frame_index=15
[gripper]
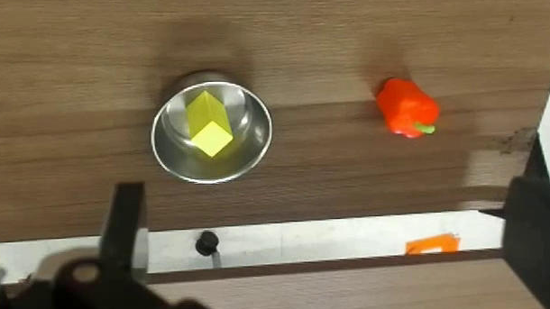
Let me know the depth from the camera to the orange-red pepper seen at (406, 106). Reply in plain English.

From where the picture was taken, the orange-red pepper seen at (406, 106) is about 66.2 cm away.

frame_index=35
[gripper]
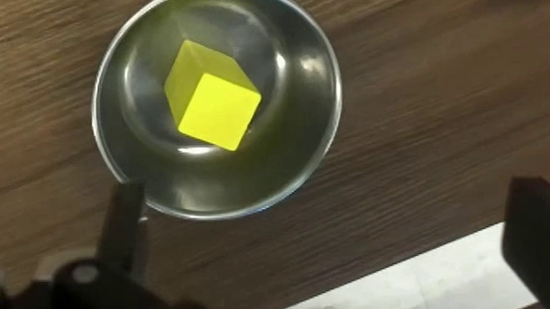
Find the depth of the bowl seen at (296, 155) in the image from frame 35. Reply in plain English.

Along the camera's viewing axis, the bowl seen at (296, 155) in the image from frame 35 is 35.7 cm out.

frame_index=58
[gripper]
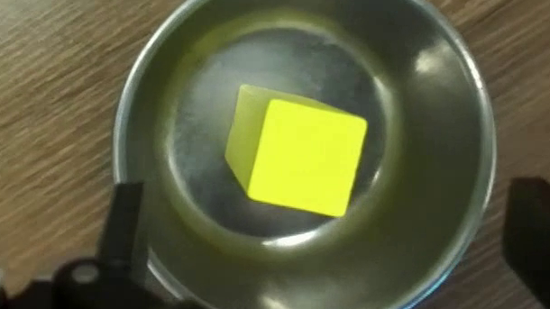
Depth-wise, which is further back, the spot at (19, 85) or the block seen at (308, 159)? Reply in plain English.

Of the two, the spot at (19, 85) and the block seen at (308, 159), the farther is the spot at (19, 85).

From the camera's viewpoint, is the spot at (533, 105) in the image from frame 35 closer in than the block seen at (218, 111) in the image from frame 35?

no

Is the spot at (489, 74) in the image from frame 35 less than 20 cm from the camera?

no

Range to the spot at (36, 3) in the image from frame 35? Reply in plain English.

The spot at (36, 3) in the image from frame 35 appears at a camera distance of 32.1 cm.

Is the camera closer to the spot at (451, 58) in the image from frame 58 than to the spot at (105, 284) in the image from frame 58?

no

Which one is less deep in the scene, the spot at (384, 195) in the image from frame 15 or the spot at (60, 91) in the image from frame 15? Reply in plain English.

Of the two, the spot at (384, 195) in the image from frame 15 and the spot at (60, 91) in the image from frame 15, the one nearest the camera is the spot at (60, 91) in the image from frame 15.

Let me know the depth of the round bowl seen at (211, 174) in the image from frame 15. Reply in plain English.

The round bowl seen at (211, 174) in the image from frame 15 sits 70.7 cm from the camera.

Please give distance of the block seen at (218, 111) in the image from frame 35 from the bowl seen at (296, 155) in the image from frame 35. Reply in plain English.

Straight-line distance, the block seen at (218, 111) in the image from frame 35 to the bowl seen at (296, 155) in the image from frame 35: 7.3 cm.

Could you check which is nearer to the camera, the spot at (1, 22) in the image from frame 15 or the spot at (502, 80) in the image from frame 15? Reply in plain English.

The nearer to the camera, of the spot at (1, 22) in the image from frame 15 and the spot at (502, 80) in the image from frame 15, is the spot at (1, 22) in the image from frame 15.

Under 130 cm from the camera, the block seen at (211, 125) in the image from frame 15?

yes

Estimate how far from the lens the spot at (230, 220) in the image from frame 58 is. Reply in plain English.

Measured from the camera, the spot at (230, 220) in the image from frame 58 is 26.3 cm away.

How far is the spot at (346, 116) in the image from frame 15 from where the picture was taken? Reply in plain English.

The image puts the spot at (346, 116) in the image from frame 15 at a depth of 72.3 cm.

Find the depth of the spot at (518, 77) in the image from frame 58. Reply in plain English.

Relative to the camera, the spot at (518, 77) in the image from frame 58 sits at a depth of 27.7 cm.

